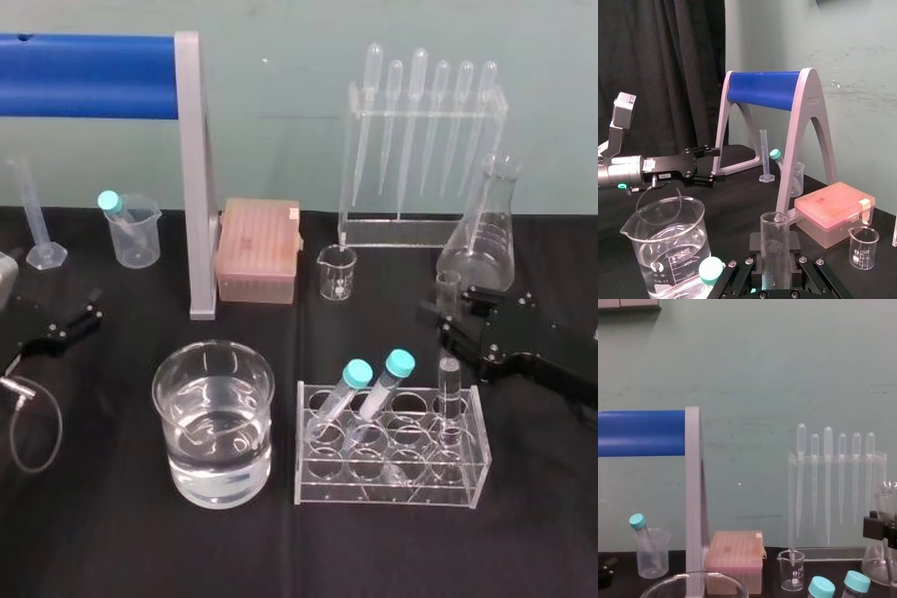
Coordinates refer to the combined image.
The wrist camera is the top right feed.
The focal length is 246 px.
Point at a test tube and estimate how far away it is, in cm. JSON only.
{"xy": [775, 232], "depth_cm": 14.7}
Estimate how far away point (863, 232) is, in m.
0.36
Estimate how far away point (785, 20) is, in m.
0.96
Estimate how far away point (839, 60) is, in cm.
79.1
